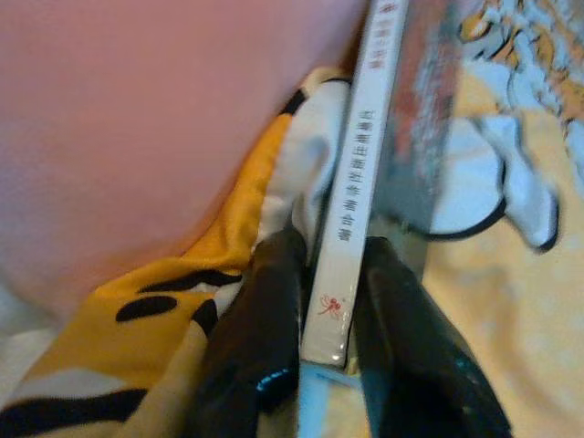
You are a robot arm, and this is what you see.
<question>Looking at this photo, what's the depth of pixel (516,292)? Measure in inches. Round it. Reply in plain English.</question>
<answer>From the lens, pixel (516,292) is about 9 inches away.</answer>
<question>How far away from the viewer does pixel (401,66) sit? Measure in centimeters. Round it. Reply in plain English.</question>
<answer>Along the camera's viewing axis, pixel (401,66) is 11 centimeters out.</answer>
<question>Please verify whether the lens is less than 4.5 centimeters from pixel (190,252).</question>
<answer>no</answer>
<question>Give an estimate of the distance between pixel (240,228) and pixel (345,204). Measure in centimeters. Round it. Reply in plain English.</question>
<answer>Measured point to point, pixel (240,228) and pixel (345,204) are 3 centimeters apart.</answer>
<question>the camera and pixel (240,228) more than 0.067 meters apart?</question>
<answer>yes</answer>
